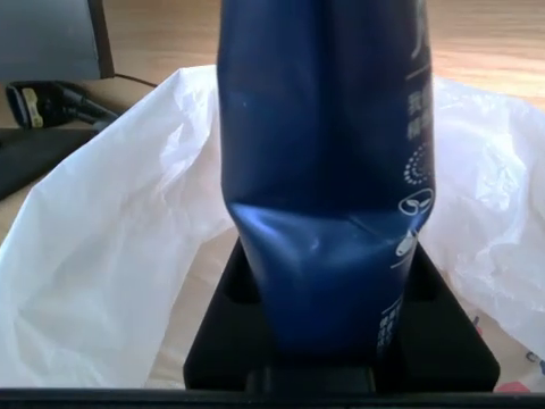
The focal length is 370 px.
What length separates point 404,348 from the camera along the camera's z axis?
67mm

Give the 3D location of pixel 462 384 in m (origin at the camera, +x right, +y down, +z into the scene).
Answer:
(0.033, 0.031, 0.062)

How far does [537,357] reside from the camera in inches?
6.85

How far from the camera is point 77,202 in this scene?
130mm

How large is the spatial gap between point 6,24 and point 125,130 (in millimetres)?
276

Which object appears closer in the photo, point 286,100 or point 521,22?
point 286,100

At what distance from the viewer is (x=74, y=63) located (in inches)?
12.46

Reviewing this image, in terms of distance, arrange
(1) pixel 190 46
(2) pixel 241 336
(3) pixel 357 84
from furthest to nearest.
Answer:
1. (1) pixel 190 46
2. (2) pixel 241 336
3. (3) pixel 357 84

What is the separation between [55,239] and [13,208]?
1.019ft

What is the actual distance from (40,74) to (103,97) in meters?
0.199

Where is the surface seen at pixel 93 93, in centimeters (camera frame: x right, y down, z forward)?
(-24.6, -15.4, 53.0)

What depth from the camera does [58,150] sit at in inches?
17.92

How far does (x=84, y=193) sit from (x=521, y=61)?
1.120 feet

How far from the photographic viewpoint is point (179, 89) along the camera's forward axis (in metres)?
0.159

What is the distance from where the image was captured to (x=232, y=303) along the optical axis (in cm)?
7.9

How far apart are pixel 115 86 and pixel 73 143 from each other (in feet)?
0.330

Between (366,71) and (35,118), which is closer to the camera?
(366,71)

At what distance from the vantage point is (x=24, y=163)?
1.439ft

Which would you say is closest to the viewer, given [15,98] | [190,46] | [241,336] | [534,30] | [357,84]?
[357,84]

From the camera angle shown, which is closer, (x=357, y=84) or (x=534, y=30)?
(x=357, y=84)

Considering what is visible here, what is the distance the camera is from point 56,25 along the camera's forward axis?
12.13 inches

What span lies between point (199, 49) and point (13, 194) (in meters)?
0.251

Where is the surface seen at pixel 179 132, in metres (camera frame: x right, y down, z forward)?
(-0.039, -0.031, 0.162)
